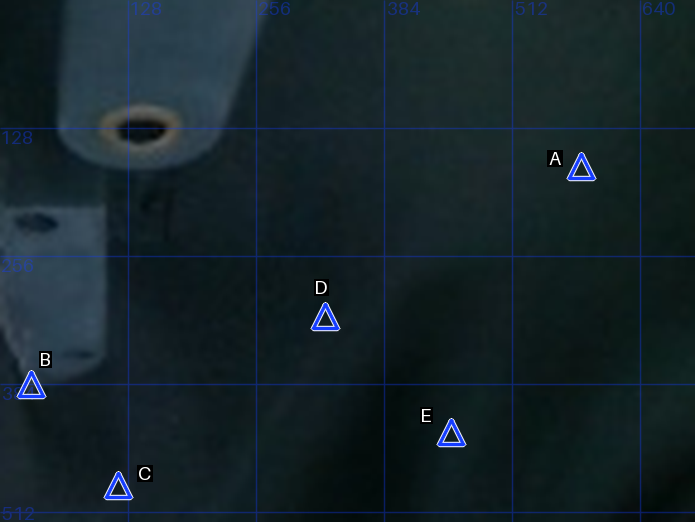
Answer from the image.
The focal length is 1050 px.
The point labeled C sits 15.1 centimetres from the camera.
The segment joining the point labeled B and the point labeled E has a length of 8.3 centimetres.
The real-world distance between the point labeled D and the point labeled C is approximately 4.3 centimetres.
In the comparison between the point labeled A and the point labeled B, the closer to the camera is the point labeled B.
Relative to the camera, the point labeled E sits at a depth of 18.5 centimetres.
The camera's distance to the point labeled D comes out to 17.0 centimetres.
